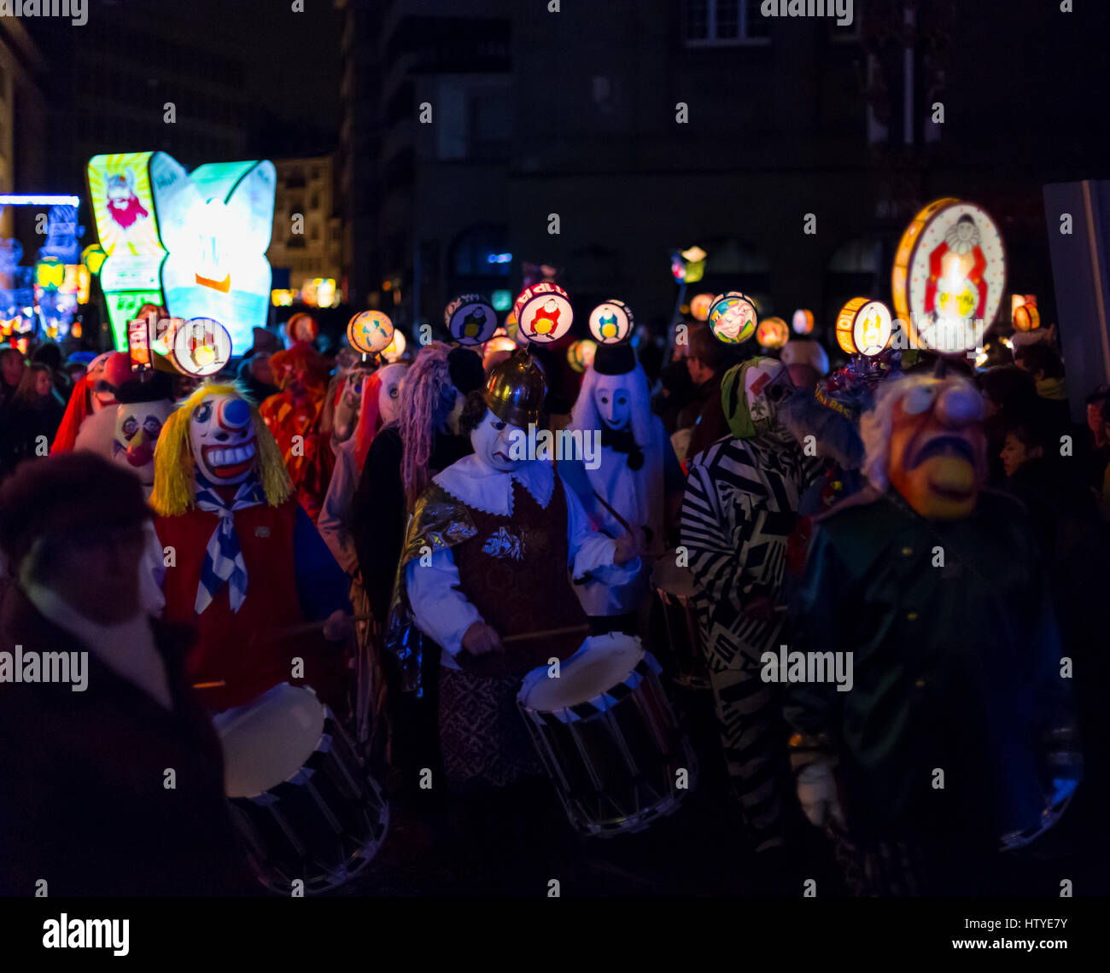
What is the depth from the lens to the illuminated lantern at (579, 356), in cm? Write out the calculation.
Opposite edges: (583, 339), (583, 373)
Physical size across the line of sight ≈ 28.2 cm
Size in the image = 373 − 339 = 34 px
Focal length ≈ 1370 px
Depth = focal length × physical size / size in the image = 1370 × 28.2 / 34 = 1136.3 cm
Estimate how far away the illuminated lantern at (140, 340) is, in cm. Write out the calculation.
Opposite edges: (138, 317), (141, 368)
Physical size across the line of sight ≈ 36.8 cm
Size in the image = √((141 − 138)² + (368 − 317)²) = 51 px
Depth = focal length × physical size / size in the image = 1370 × 36.8 / 51 = 988.5 cm
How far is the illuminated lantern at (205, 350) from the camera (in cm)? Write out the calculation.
Opposite edges: (172, 347), (231, 347)
Physical size across the line of sight ≈ 27.3 cm
Size in the image = 231 − 172 = 59 px
Depth = focal length × physical size / size in the image = 1370 × 27.3 / 59 = 633.9 cm
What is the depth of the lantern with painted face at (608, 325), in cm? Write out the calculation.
Opposite edges: (588, 322), (633, 322)
Physical size across the line of sight ≈ 24.5 cm
Size in the image = 633 − 588 = 45 px
Depth = focal length × physical size / size in the image = 1370 × 24.5 / 45 = 745.9 cm
